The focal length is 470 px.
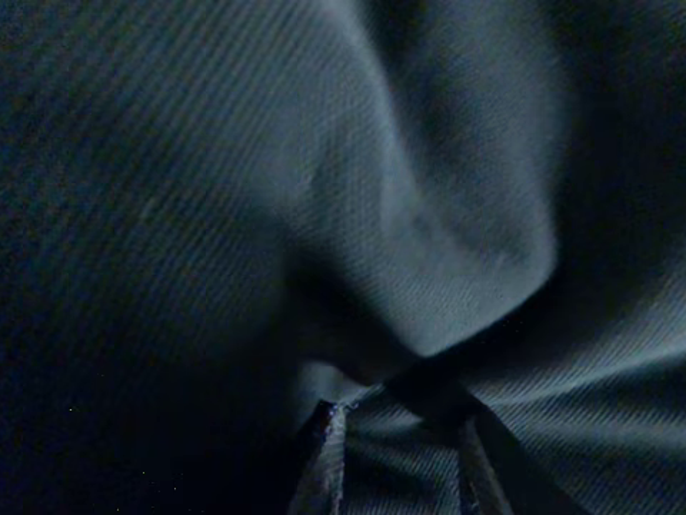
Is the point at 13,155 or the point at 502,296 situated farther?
the point at 502,296

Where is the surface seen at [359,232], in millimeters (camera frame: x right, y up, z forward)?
(3, 5, 86)

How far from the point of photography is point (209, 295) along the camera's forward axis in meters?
0.082

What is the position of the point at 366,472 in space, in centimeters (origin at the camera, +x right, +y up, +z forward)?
(0.5, -4.5, 9.6)

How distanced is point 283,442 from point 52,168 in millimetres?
60

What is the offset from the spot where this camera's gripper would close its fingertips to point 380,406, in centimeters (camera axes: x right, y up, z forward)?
(-0.1, 0.3, -0.1)

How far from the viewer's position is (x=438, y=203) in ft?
0.297

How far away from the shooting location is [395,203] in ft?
0.288

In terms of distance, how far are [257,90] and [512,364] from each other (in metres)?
0.071

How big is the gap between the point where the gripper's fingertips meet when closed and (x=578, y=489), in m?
0.048

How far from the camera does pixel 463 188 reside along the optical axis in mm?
90

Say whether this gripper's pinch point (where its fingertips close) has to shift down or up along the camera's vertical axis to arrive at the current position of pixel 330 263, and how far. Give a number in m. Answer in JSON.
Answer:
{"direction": "up", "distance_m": 0.033}

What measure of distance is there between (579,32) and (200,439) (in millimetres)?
104

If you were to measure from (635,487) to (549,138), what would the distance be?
0.267 ft

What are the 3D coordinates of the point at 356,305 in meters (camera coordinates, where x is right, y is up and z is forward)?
(0.003, -0.009, 0.090)

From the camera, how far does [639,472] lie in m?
0.099

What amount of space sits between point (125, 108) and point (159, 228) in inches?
0.73

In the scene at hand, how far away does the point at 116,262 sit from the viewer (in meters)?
0.076

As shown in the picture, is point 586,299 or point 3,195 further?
point 586,299

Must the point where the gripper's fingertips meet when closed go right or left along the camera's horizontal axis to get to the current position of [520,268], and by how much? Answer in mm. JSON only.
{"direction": "right", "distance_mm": 28}

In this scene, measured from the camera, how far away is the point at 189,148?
0.076 metres

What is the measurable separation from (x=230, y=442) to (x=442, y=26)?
0.085 m

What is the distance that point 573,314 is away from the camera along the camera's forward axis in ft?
0.304

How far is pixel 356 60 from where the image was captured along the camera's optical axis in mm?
82
